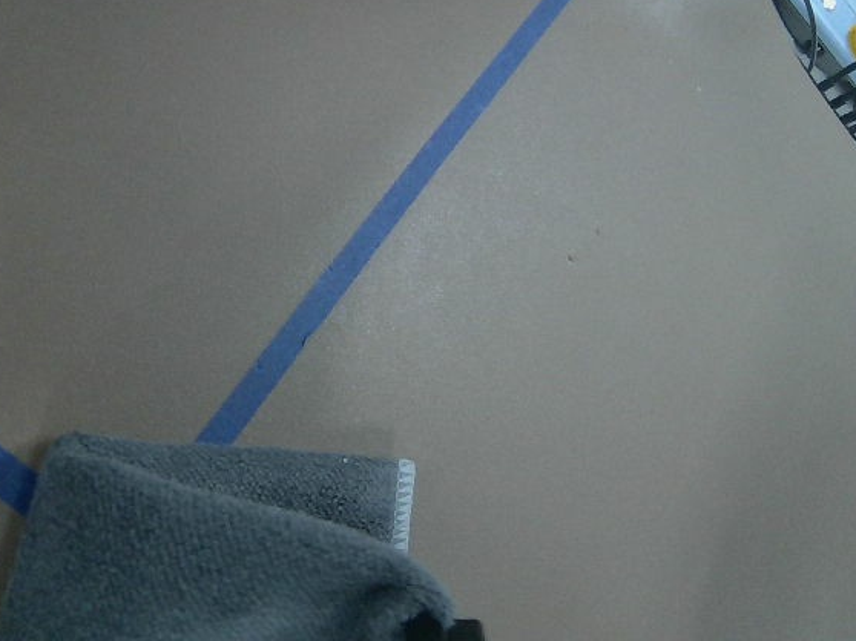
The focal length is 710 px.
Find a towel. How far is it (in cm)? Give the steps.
Position in the image: (154, 542)
Opposite edges: (23, 537), (405, 537)
Size in the image = 405 − 23 = 382 px
Actual size ≈ 10.6 cm
Distance = focal length × actual size / size in the image = 710 × 10.6 / 382 = 19.7 cm
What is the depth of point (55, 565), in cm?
18.2
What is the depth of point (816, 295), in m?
0.38
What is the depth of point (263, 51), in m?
0.25
